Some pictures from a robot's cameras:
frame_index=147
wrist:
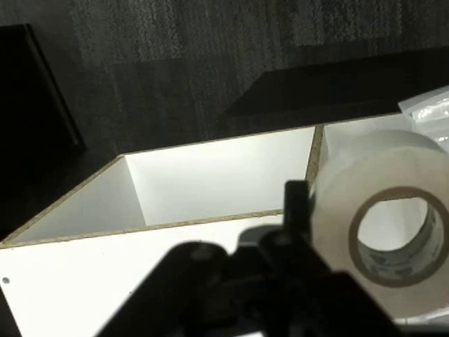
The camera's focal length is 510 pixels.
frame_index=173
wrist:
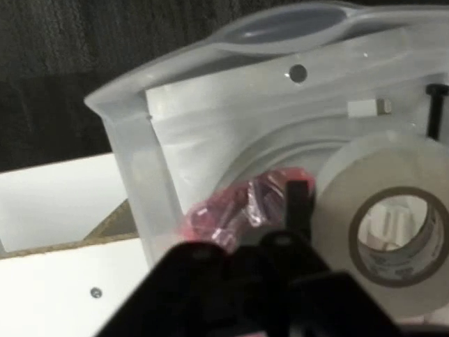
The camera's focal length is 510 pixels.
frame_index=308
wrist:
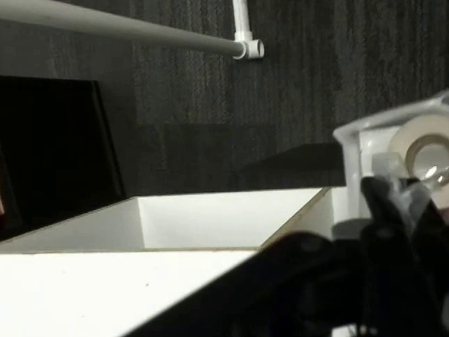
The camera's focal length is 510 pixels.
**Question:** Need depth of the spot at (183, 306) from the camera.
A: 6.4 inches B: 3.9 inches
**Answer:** B: 3.9 inches

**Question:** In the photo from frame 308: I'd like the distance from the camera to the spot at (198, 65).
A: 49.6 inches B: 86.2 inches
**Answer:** A: 49.6 inches

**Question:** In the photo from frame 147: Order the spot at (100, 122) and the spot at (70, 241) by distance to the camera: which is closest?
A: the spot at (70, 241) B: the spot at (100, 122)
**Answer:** A: the spot at (70, 241)

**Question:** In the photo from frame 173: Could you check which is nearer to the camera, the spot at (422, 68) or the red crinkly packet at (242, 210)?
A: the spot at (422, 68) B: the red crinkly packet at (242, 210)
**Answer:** A: the spot at (422, 68)

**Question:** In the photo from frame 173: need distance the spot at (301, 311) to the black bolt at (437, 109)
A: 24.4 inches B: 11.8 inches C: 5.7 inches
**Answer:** C: 5.7 inches

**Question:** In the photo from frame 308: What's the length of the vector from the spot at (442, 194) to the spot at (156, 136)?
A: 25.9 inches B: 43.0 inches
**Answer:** B: 43.0 inches

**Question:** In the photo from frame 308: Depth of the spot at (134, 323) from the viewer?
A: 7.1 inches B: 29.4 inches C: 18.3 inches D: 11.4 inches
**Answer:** C: 18.3 inches

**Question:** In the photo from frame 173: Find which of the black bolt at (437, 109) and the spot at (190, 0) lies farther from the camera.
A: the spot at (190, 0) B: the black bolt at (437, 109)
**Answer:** A: the spot at (190, 0)

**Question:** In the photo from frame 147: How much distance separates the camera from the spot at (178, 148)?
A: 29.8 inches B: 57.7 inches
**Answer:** A: 29.8 inches

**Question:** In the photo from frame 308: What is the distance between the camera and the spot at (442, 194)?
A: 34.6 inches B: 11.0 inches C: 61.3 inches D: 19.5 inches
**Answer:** B: 11.0 inches

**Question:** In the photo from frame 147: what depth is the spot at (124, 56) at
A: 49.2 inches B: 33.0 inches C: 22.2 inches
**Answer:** A: 49.2 inches

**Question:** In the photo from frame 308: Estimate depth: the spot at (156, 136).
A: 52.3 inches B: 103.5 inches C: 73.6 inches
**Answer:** A: 52.3 inches

